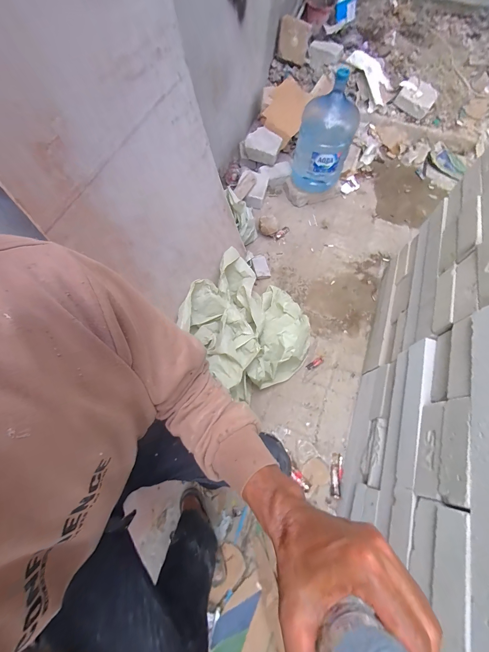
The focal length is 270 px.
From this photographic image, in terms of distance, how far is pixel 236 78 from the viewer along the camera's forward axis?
4.283ft

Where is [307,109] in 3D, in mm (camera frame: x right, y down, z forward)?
(296, -1014, 1249)

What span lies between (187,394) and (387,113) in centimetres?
223.2

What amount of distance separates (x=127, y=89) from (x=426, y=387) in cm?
99.2

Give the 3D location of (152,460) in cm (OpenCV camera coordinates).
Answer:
(-18.3, 26.9, 53.3)

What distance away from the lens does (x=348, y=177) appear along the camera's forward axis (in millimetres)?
1566

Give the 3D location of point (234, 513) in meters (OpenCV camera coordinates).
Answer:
(-0.035, 0.629, 0.895)

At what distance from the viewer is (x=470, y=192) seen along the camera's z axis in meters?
0.819

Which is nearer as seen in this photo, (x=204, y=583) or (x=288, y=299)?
(x=204, y=583)

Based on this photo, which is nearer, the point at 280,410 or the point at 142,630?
the point at 142,630

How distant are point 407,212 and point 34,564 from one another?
1.839 m

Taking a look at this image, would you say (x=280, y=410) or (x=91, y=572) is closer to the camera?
(x=91, y=572)

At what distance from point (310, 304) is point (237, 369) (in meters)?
0.531

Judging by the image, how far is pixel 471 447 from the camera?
472mm

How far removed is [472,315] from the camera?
1.903 ft

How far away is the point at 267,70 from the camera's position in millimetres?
1783

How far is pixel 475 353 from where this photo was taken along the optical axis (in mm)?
536

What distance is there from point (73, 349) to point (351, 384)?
1.087 meters

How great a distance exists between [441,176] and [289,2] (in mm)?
1584

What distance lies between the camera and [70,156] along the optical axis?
19.96 inches

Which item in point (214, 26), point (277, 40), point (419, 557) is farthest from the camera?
point (277, 40)

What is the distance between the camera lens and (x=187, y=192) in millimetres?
927

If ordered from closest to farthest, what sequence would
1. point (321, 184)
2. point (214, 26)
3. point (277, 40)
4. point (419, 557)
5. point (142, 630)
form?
1. point (142, 630)
2. point (419, 557)
3. point (214, 26)
4. point (321, 184)
5. point (277, 40)
